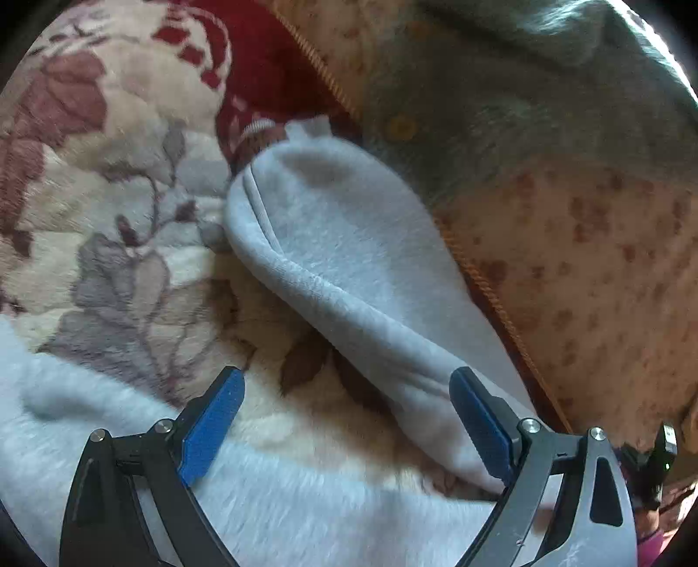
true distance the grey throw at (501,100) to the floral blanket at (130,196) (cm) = 28.1
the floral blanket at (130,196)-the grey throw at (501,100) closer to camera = floral blanket
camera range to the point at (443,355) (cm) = 12.0
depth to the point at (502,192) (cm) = 21.1
